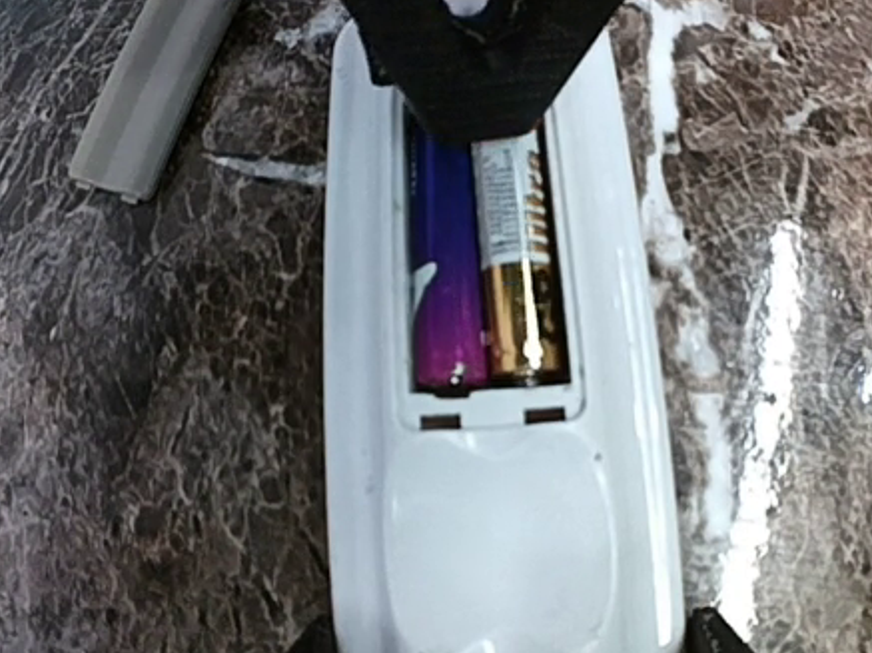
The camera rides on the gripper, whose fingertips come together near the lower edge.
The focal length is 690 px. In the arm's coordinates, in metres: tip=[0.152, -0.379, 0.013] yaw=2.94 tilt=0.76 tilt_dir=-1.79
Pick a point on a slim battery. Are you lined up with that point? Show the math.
Slim battery: pixel (449, 360)
Spot straight below the gripper: (518, 647)
Gap right in the picture ≈ -0.008 m
Gap up in the picture ≈ 0.041 m
Picture right, in the arm's axes = (cos(yaw), sin(yaw)) = (cos(2.94), sin(2.94)) = (-0.980, 0.200)
Picture up, in the arm's axes = (-sin(yaw), cos(yaw)) = (-0.200, -0.980)
Move = gap right · picture right + gap up · picture up = -0.008 · (-0.980, 0.200) + 0.041 · (-0.200, -0.980) = (0.000, -0.042) m
Goal = tip + move = (0.152, -0.379) + (0.000, -0.042) = (0.152, -0.421) m
Length of the move = √(0.000² + (-0.042)²) = 0.042 m
Lined up (within 0.02 m)? 0.042 ≥ 0.02, so no
